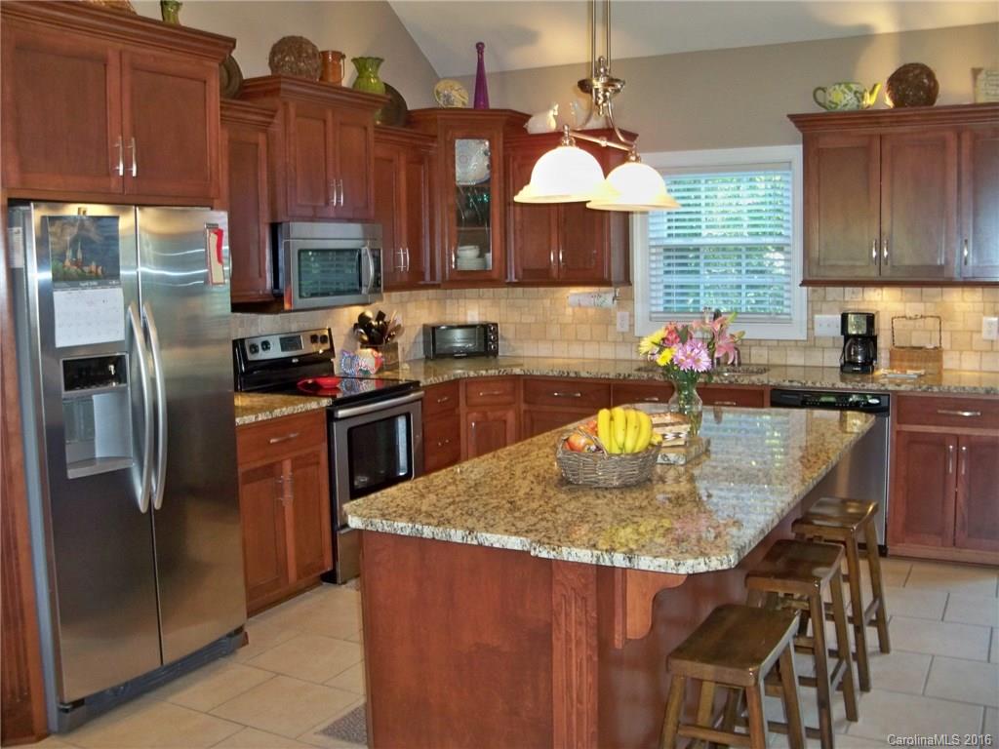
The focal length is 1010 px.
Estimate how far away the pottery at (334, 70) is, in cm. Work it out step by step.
Edges: (333, 50), (333, 85)
Actual span ≈ 18.9 cm
Span in pixels = 85 - 50 = 35 px
Depth = focal length · actual span / span in pixels = 1010 · 18.9 / 35 = 545.4 cm
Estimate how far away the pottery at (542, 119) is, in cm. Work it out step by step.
Edges: (525, 127), (559, 111)
Actual span ≈ 23.1 cm
Span in pixels = √((559 - 525)² + (127 - 111)²) = 38 px
Depth = focal length · actual span / span in pixels = 1010 · 23.1 / 38 = 614.0 cm
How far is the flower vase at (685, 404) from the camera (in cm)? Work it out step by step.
Edges: (691, 379), (691, 435)
Actual span ≈ 19.9 cm
Span in pixels = 435 - 379 = 56 px
Depth = focal length · actual span / span in pixels = 1010 · 19.9 / 56 = 358.9 cm
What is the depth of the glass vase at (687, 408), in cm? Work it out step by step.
Edges: (691, 379), (691, 436)
Actual span ≈ 20.2 cm
Span in pixels = 436 - 379 = 57 px
Depth = focal length · actual span / span in pixels = 1010 · 20.2 / 57 = 357.9 cm
